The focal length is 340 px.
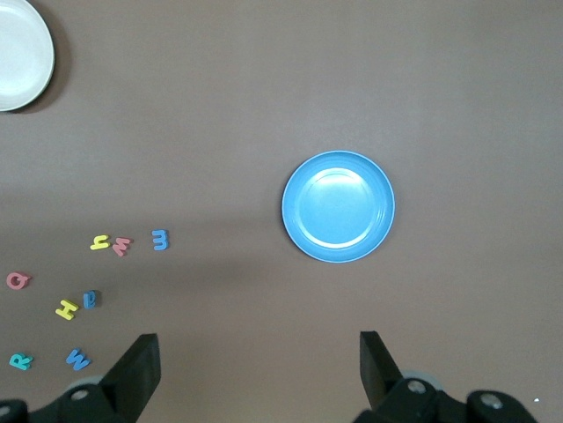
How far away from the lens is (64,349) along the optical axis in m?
0.646

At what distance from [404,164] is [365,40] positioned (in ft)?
0.738

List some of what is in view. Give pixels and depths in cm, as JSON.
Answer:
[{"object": "light blue plate", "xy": [339, 206], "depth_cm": 61.1}]

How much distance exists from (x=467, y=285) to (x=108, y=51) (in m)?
0.771

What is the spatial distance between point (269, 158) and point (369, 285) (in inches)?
11.76

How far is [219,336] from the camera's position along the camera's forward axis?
0.643m

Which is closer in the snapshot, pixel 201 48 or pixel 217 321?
pixel 201 48

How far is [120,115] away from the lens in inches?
23.52

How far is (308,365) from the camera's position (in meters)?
0.649

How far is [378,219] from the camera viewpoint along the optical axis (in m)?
0.610

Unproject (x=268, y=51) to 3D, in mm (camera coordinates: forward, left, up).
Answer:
(585, 25, 278)

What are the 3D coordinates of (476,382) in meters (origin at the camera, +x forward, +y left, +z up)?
(0.654, -0.375, -0.328)

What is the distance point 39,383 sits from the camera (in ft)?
2.145

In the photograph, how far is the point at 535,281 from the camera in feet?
2.074

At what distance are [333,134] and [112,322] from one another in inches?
21.30

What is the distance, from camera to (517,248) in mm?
625
